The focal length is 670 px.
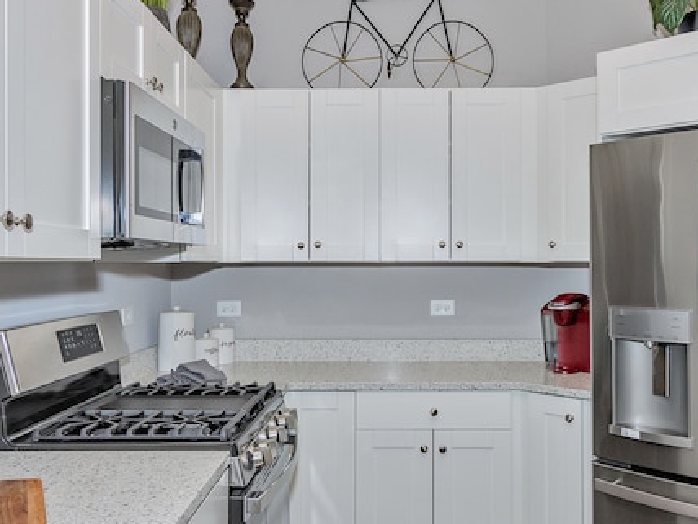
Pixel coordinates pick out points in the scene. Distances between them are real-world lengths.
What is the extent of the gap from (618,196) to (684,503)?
0.95m

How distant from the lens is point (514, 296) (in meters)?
3.21

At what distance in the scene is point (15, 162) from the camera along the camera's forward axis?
1.30 m

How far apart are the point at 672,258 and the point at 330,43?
1.96 meters

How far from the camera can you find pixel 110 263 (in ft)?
8.47

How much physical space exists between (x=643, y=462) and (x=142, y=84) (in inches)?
76.5

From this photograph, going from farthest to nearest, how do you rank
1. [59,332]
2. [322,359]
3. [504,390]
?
[322,359] → [504,390] → [59,332]

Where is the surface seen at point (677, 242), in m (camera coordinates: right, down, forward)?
(0.99, -0.06, 1.99)

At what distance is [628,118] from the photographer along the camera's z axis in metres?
2.22

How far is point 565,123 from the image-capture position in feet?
9.15

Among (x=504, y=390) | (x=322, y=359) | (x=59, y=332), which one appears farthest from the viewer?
(x=322, y=359)

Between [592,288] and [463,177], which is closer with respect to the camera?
[592,288]

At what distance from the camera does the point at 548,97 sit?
9.31 ft

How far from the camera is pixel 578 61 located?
10.1 feet

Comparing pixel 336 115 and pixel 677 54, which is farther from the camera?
pixel 336 115

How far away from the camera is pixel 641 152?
6.80ft

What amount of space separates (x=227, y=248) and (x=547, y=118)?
4.95 ft

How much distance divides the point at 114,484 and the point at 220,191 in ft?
5.63

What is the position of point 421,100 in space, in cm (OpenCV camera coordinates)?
(32, -71, 293)

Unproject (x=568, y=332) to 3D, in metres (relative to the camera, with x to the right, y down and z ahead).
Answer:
(0.93, 0.30, 2.84)

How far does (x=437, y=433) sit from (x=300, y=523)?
0.65 m

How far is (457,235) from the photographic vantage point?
2.93 meters

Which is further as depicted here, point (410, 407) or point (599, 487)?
point (410, 407)
